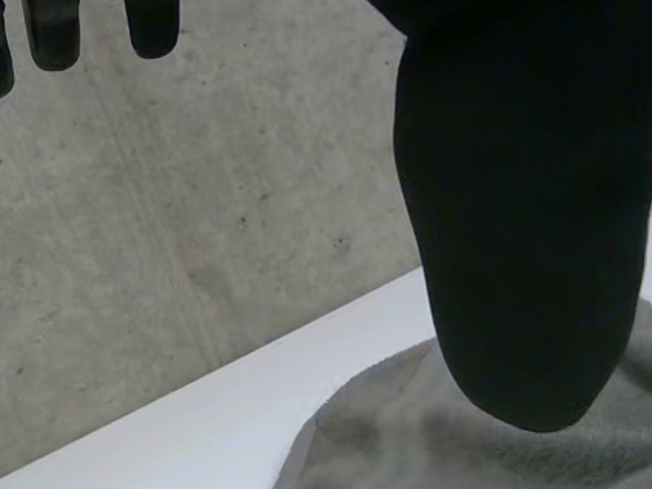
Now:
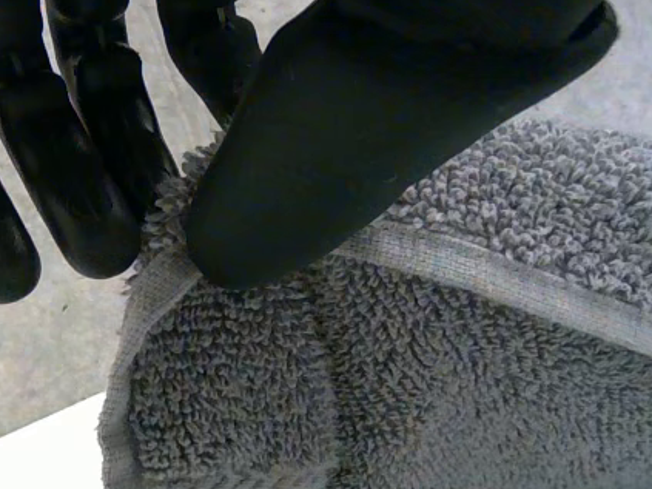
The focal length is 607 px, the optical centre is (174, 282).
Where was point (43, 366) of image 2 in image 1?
[0, 427]
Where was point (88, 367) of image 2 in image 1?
[44, 427]
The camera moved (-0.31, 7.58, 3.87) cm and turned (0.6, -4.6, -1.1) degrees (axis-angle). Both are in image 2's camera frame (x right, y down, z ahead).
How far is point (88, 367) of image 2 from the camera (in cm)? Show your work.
In image 1: (44, 427)
Lens distortion: small
Without the rotation = (44, 427) rotated by (-0.6, 4.6, 1.1) degrees = (91, 430)
Shift in y = 430 - 367 = 63 px
Pixels from centre = 430 - 282 = 148 px
Depth = (focal length * move down - pixels from centre * move ahead) / shift = (607 * 7.58 - 148 * 3.87) / 63 = (4601.06 - 572.76) / 63 = 4028.3 / 63 = 63.9 cm
